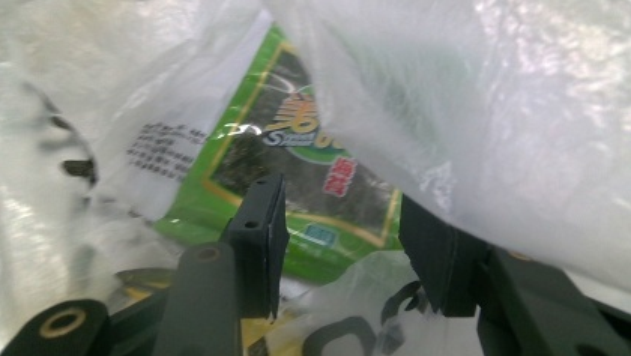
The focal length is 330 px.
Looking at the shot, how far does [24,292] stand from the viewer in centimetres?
13.7

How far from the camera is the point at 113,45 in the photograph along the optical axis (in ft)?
0.68

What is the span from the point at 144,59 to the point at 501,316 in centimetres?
22.2

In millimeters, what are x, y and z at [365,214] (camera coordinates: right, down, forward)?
(22, 16, 142)

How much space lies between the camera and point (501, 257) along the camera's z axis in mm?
61

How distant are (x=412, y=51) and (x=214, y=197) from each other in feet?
0.34

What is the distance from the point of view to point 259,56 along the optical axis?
0.18 meters

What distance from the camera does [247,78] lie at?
179mm

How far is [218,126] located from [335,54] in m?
0.07

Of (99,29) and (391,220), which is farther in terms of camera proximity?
(99,29)

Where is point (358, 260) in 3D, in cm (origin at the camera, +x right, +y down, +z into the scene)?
(1.7, 3.4, 13.4)

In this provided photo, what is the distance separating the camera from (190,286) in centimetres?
5.8

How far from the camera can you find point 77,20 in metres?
0.21

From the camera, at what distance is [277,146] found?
0.16 m

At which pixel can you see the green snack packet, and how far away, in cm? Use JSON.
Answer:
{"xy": [298, 194], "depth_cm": 14.9}

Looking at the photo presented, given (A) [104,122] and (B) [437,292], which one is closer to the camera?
(B) [437,292]

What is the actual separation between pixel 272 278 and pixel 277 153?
8.8 centimetres

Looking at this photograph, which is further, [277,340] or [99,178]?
[99,178]
